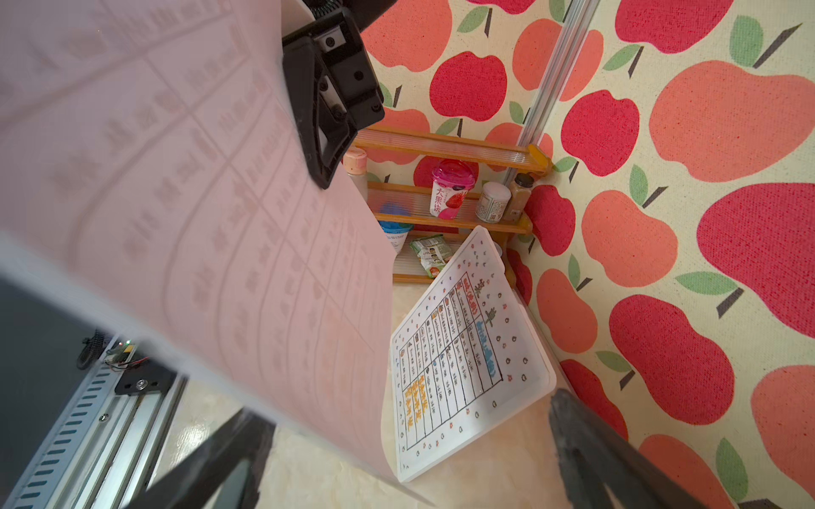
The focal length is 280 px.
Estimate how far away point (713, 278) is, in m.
0.404
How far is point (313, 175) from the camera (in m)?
0.182
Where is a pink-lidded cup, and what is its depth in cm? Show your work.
Position in the image: (454, 179)
Edges: (432, 188), (469, 190)
Apparent span = sqrt((469 - 432)**2 + (190 - 188)**2) = 37 px
Real span ~ 8.1 cm
Distance = focal length * real span / apparent span = 280 * 8.1 / 37 = 61.3 cm
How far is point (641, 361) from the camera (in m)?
0.490
